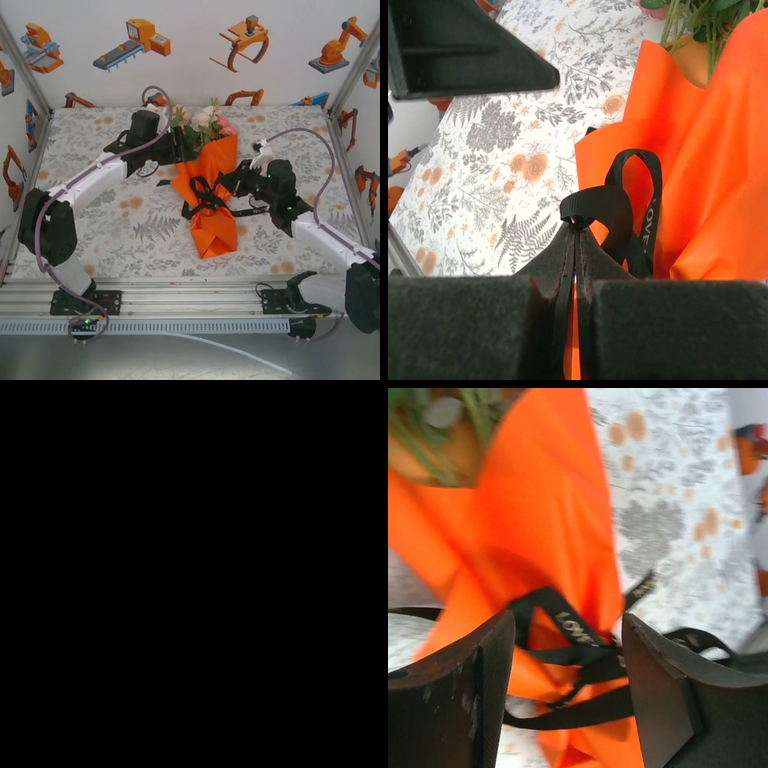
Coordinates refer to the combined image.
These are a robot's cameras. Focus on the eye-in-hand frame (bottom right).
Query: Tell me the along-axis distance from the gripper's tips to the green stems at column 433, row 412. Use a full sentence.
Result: Measured along the approach axis, the fingertips are short of the green stems at column 433, row 412 by 17.3 centimetres.
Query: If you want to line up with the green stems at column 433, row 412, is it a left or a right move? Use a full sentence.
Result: To reach the green stems at column 433, row 412, the hand has to go left.
